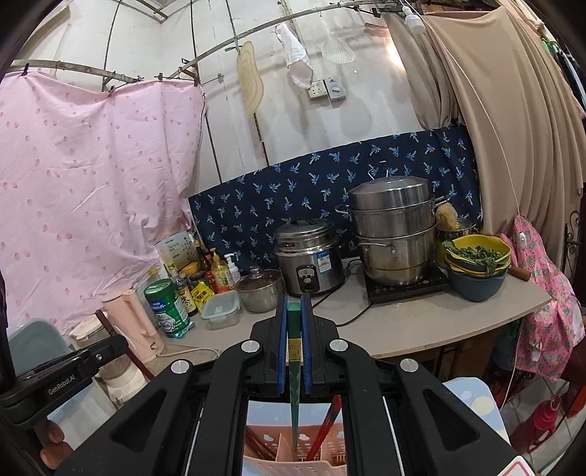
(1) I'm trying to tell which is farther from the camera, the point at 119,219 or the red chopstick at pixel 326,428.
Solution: The point at 119,219
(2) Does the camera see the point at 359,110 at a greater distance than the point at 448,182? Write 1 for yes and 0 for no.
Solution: 1
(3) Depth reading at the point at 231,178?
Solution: 116.2 cm
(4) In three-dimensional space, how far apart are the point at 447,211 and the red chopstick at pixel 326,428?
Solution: 76.7 cm
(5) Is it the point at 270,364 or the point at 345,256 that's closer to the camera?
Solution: The point at 270,364
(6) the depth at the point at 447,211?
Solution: 67.4 cm
